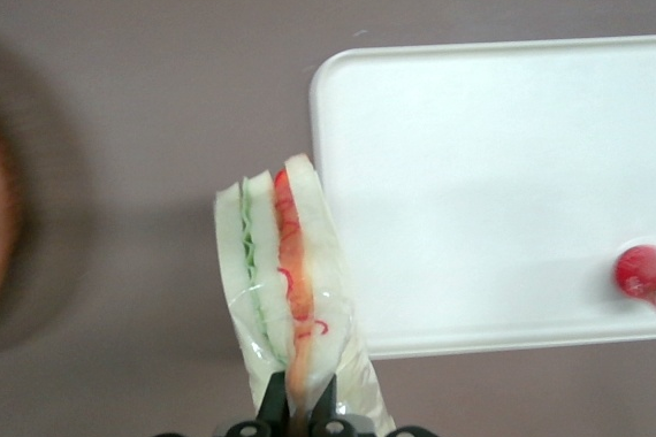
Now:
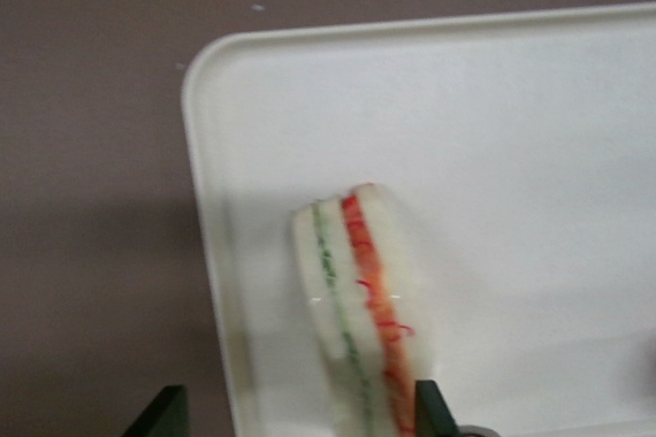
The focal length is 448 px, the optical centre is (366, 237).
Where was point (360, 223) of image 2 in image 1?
moved
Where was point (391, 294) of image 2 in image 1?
moved
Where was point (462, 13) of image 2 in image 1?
[487, 41]
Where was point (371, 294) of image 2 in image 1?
moved
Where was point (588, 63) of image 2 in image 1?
[568, 74]
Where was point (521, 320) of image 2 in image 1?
[520, 243]
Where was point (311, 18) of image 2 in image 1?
[392, 42]
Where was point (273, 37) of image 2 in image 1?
[368, 54]
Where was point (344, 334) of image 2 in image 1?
moved
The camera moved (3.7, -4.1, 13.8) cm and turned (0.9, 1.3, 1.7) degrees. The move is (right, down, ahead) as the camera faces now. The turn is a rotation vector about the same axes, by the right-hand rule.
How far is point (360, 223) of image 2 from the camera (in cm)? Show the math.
Same point in image 1: it moved, so can't triangulate
Estimated depth ≈ 20.8 cm
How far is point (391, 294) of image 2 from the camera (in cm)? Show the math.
Same point in image 1: it moved, so can't triangulate
Estimated depth ≈ 18.4 cm
